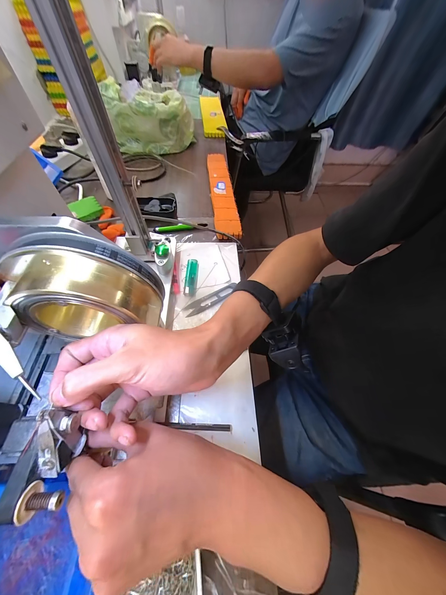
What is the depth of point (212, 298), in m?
0.357
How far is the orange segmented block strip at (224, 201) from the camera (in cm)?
52.9
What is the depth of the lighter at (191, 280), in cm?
38.3
